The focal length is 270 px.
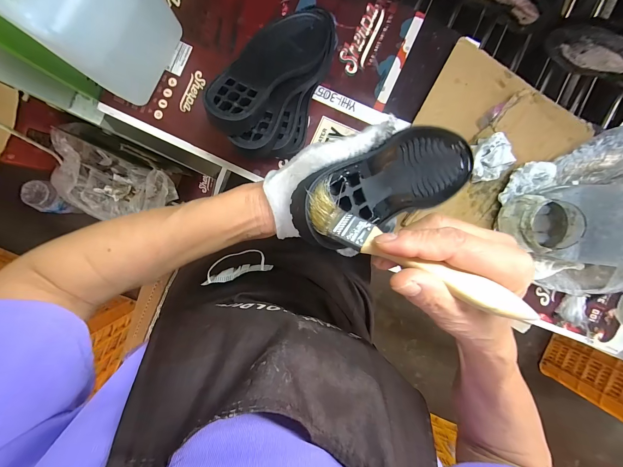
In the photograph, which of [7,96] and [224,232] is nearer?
[224,232]

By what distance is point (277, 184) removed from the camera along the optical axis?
0.712ft

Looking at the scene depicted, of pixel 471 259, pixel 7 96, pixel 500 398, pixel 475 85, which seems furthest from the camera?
pixel 7 96

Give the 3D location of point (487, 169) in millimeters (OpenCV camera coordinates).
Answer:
(247, -91, 383)

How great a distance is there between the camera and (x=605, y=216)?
1.100 feet

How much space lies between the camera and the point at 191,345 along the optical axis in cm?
19.3

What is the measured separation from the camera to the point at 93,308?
0.25 metres

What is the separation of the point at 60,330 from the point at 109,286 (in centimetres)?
5.4

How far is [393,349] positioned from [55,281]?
1.30 m

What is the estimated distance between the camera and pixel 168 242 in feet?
0.77

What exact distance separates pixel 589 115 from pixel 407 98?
0.63 metres

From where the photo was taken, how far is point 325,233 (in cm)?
18.1

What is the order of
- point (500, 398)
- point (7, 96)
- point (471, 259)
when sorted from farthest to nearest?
point (7, 96) > point (500, 398) > point (471, 259)

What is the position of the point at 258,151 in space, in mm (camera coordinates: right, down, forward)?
(-63, -97, 324)

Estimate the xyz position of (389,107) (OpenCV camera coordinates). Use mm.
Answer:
(114, -186, 399)

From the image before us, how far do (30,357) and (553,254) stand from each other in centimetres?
54.3

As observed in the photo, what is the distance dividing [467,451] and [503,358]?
172mm

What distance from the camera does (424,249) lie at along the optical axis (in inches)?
6.03

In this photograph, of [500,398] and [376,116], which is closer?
[500,398]

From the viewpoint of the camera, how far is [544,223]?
0.39 metres

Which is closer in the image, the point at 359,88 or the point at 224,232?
the point at 224,232

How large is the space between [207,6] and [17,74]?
0.26 m

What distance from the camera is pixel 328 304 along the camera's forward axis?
375mm
